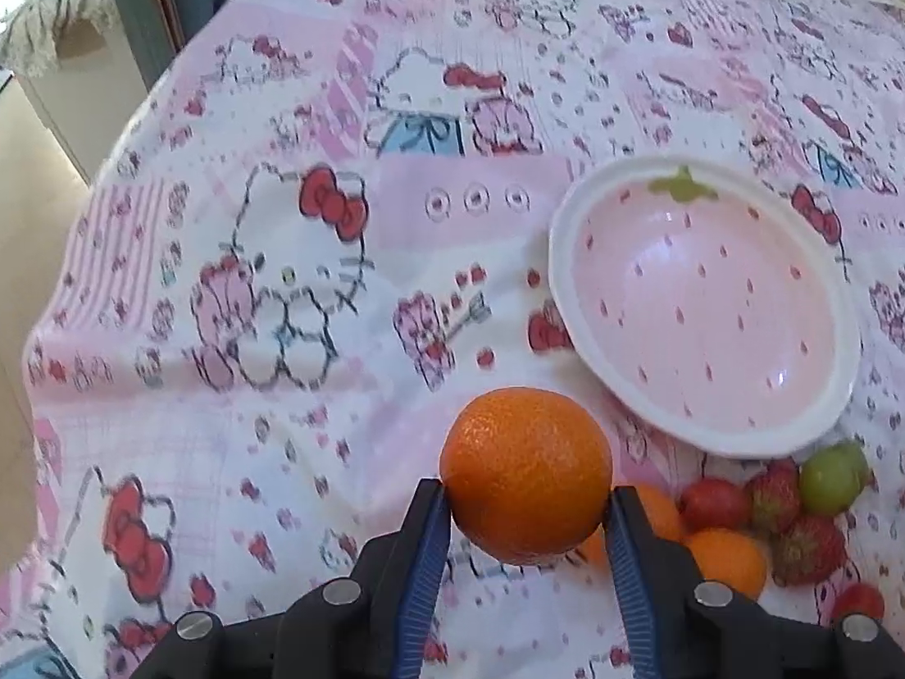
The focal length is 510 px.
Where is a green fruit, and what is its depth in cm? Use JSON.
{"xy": [834, 475], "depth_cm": 20.7}
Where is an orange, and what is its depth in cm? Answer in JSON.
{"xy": [526, 475], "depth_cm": 10.7}
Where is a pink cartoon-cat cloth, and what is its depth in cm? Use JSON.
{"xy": [293, 302], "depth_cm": 23.6}
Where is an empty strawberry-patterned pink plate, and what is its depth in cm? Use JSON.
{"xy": [695, 417], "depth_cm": 24.3}
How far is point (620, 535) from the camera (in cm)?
10.1
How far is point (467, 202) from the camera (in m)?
0.27
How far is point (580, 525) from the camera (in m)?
0.11
